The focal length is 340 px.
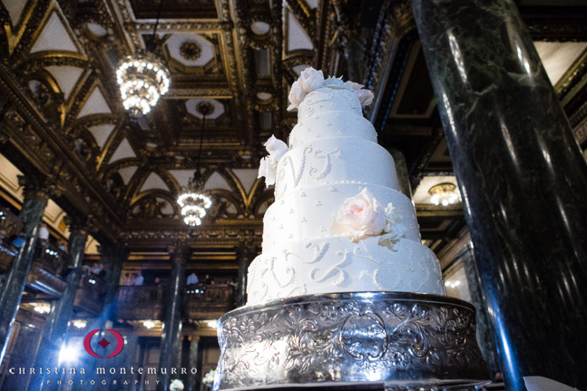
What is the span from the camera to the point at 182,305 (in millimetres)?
13406

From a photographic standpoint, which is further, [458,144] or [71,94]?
[71,94]

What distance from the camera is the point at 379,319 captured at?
1196 mm

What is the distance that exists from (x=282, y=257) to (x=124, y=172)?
47.0 ft

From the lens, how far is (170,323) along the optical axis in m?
12.7

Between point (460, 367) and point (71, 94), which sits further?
point (71, 94)

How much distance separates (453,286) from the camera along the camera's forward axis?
13461 mm

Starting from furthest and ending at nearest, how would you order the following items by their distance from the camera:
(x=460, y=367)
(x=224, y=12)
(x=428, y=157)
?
1. (x=224, y=12)
2. (x=428, y=157)
3. (x=460, y=367)

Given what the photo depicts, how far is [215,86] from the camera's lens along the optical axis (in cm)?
1102

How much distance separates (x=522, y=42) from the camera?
7.07 ft

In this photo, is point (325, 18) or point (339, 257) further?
point (325, 18)

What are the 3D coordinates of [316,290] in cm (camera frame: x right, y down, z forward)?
(11, 44, 157)

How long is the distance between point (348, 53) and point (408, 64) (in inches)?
63.8

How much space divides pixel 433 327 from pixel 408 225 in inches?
33.8

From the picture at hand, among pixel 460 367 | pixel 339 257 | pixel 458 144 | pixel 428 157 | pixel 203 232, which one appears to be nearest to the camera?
pixel 460 367

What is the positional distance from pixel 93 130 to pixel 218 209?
5.91 m

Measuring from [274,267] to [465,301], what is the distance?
0.92 meters

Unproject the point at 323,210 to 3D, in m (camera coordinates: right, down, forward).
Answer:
(0.17, 0.08, 1.88)

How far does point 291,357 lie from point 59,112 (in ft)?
38.5

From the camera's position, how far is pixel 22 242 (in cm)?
817

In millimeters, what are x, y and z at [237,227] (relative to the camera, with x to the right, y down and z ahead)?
(-2512, 1438, 15172)

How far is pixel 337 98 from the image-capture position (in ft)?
8.22

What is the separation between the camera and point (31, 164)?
914cm
